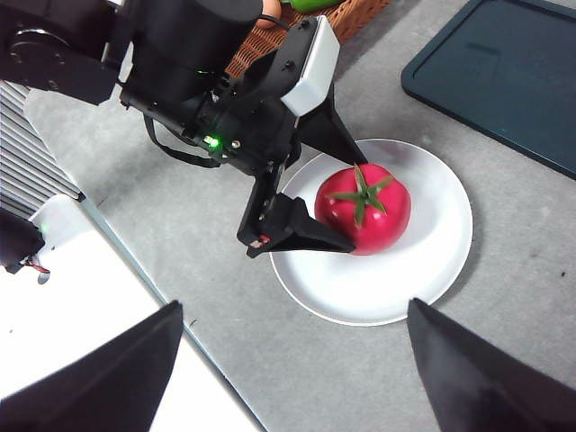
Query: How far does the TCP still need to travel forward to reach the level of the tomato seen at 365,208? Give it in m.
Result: 0.203 m
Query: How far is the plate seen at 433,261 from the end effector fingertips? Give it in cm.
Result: 25.9 cm
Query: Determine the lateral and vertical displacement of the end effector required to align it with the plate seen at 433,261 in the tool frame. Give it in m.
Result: right: 0.119 m; down: 0.093 m
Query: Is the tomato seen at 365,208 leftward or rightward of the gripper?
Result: right
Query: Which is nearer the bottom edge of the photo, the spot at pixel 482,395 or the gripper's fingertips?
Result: the spot at pixel 482,395
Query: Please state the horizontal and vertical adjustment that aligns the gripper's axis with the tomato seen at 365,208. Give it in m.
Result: right: 0.057 m; down: 0.042 m
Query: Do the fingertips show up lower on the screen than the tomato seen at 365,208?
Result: yes
